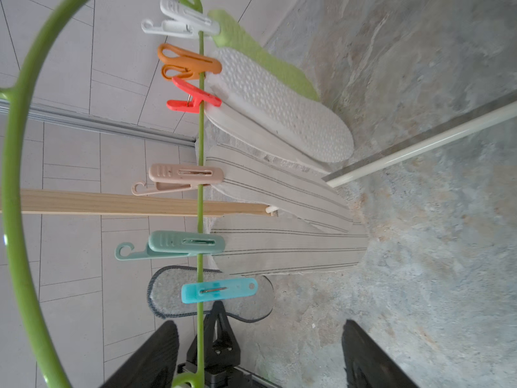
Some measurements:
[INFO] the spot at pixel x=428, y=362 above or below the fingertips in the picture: Below.
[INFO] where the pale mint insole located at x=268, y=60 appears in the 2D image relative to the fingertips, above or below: Above.
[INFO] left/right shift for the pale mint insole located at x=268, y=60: Right 1.1 centimeters.
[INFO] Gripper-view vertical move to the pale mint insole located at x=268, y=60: Up.
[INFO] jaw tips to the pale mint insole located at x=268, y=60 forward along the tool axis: 23.1 centimeters.
